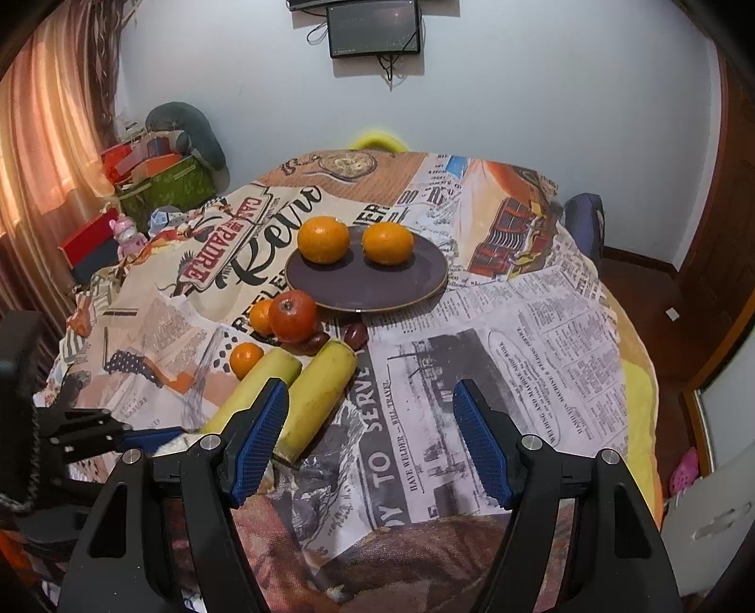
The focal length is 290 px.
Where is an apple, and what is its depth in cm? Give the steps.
Pixel: (293, 315)
Endpoints: (289, 290), (296, 344)
Size in pixels = √((296 − 289)² + (344 − 290)²) = 54 px
Actual size ≈ 5.0 cm
Distance = focal length × actual size / size in pixels = 290 × 5.0 / 54 = 26.9 cm
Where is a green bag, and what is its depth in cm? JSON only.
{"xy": [165, 184], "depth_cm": 112.1}
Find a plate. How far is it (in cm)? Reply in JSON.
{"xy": [368, 283], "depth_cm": 34.3}
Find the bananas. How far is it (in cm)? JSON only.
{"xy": [321, 396], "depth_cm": 20.8}
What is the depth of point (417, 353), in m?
0.267
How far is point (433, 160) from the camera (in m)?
0.610
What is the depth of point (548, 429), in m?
0.196
